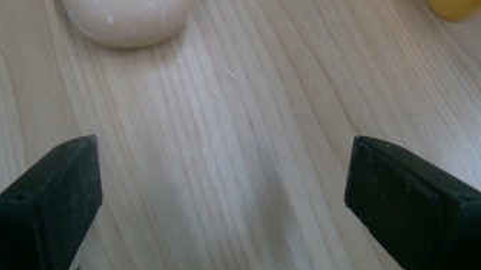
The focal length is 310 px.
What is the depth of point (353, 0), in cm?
16.5
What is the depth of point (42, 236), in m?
0.063
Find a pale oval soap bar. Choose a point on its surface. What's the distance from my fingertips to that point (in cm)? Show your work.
Where the fingertips would meet: pixel (223, 154), depth ≈ 11.2 cm
Pale oval soap bar: pixel (127, 0), depth ≈ 13.0 cm
Ahead = object depth − fingertip depth = 13.0 − 11.2 = 1.8 cm
Right of the fingertips ≈ -3.9 cm
Down from the fingertips ≈ -6.3 cm
Straight-line distance = √(ahead² + right² + down²) = √(1.8² + (-3.9)² + (-6.3)²) = 7.6 cm
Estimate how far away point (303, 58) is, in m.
0.151
